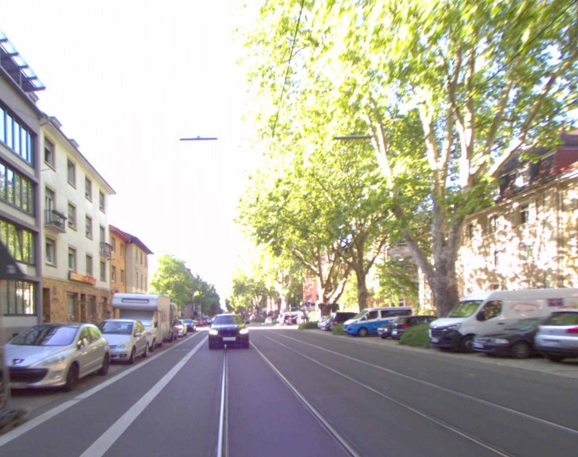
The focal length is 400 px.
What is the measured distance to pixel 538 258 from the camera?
106 ft

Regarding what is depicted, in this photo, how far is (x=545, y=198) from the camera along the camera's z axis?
32.3 m

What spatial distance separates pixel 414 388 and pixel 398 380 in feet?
3.87

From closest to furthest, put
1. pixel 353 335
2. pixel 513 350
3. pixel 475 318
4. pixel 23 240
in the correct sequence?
1. pixel 513 350
2. pixel 475 318
3. pixel 23 240
4. pixel 353 335

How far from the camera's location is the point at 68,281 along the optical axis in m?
25.2

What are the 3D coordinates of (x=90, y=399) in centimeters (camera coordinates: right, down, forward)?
(-427, 358, 758)

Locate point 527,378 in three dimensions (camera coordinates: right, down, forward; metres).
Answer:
(6.23, 4.04, 11.24)

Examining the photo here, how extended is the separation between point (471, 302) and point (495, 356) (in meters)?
3.51

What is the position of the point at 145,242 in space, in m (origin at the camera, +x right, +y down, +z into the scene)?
(-16.45, 1.53, 44.49)

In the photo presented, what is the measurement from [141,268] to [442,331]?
121 ft

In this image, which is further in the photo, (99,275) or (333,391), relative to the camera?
(99,275)

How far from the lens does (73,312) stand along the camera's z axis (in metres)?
26.4

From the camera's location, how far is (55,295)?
22935 mm

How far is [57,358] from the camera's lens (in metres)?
7.67

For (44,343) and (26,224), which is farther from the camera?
(26,224)

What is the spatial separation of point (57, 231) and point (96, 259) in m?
8.21

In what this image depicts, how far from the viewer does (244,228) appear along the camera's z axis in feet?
121

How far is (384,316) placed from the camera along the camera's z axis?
28.7 m

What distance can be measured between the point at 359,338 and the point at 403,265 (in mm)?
26936

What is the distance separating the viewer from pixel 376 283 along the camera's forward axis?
2064 inches

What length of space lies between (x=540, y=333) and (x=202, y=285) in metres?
64.0

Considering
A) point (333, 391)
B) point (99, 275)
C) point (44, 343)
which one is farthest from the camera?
point (99, 275)
